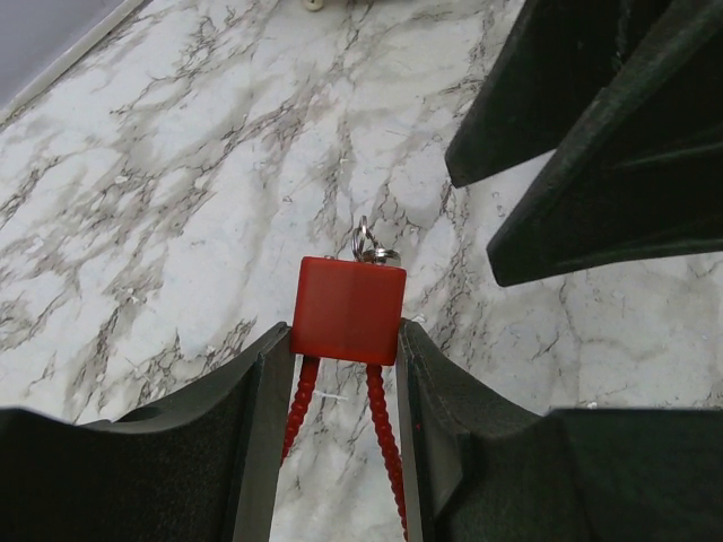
(1) How far should the jaws open to grab the small red block @ [347, 315] (cm)? A rough figure will do.
Solution: 3 centimeters
(2) From this vantage point, how far off is the small red block @ [347, 315] (cm)? A rough figure will do.
Solution: 13 centimeters
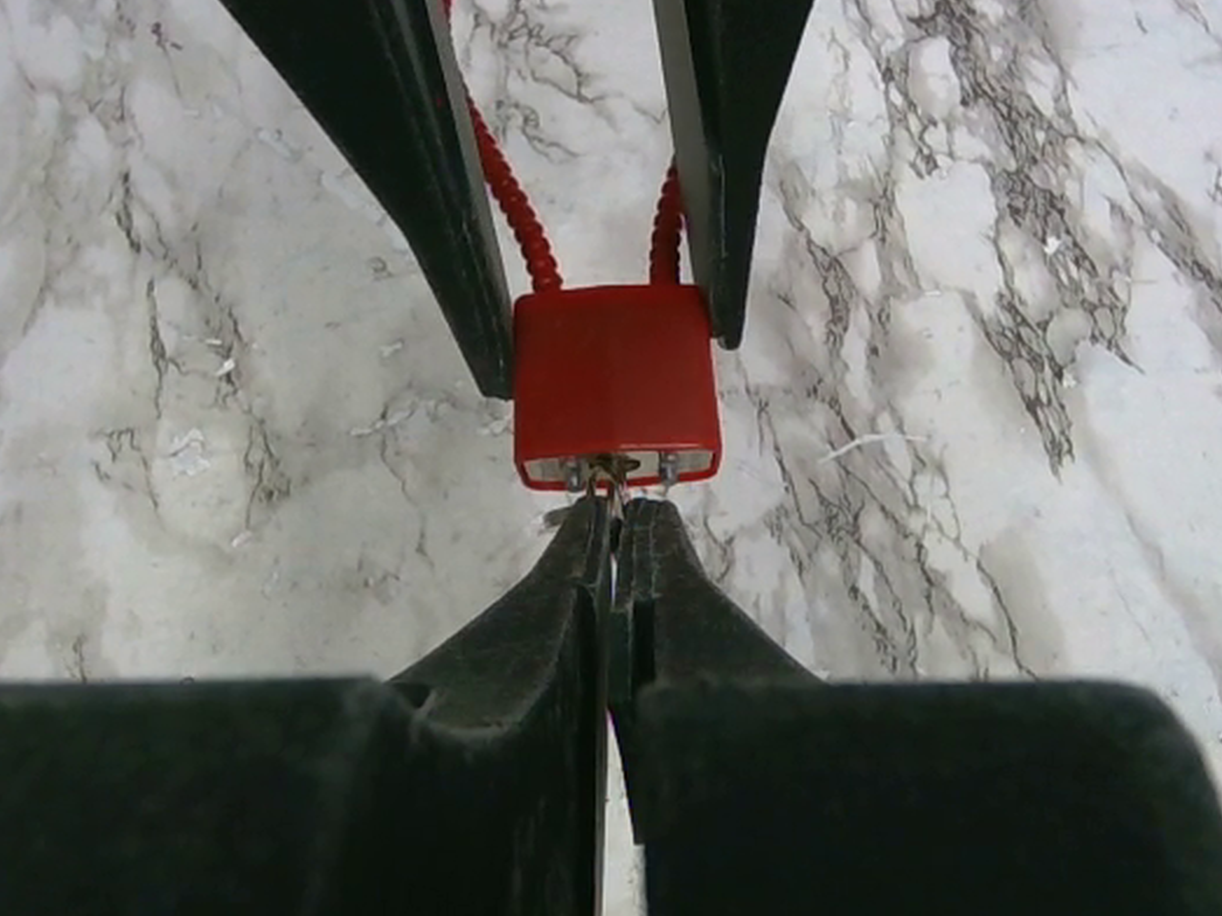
(3) How far should the jaws open to grab the red lock @ [611, 361] (cm)? A rough figure will do.
Solution: 3 centimeters
(4) From this vantage point, how far off is the red lock @ [611, 361] (cm)? A rough figure will do.
Solution: 15 centimeters
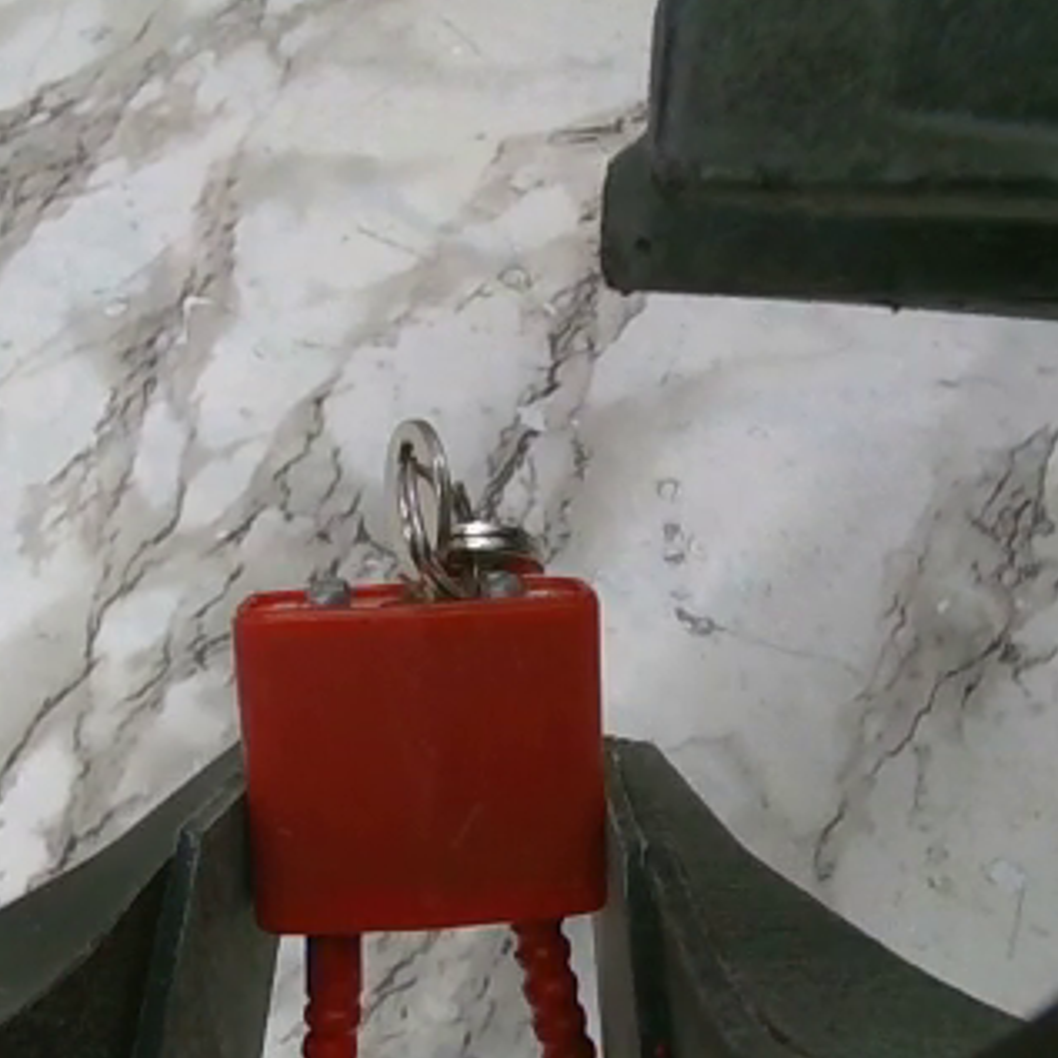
(5) From this vantage point, how far off is the red lock @ [428, 792] (cm)? A rough figure will do.
Solution: 12 centimeters
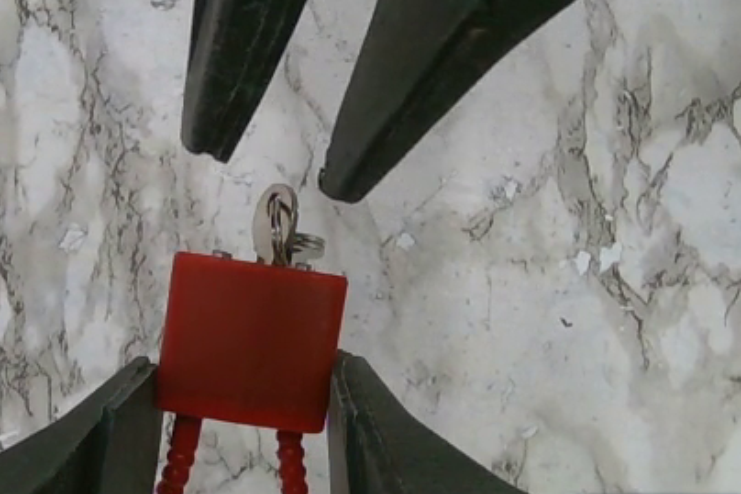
(6) From this vantage point, how far off is the small red block @ [254, 329] (cm)? A rough figure will do.
Solution: 13 centimeters
